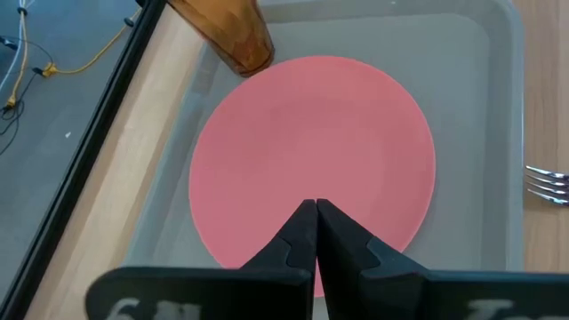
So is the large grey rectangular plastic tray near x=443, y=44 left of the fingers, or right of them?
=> right
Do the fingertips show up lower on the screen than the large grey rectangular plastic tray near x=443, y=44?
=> yes
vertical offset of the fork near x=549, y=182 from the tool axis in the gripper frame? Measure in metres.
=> down 0.039
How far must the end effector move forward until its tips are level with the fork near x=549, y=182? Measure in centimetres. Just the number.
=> 11.6
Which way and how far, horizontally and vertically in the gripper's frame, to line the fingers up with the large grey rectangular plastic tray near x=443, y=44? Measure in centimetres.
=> right 15.4, then up 7.0
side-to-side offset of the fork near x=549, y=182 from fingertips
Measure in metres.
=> right 0.203
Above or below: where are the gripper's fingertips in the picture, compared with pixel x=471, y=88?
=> below
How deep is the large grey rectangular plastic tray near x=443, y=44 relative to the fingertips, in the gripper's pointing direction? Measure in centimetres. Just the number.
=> 23.1
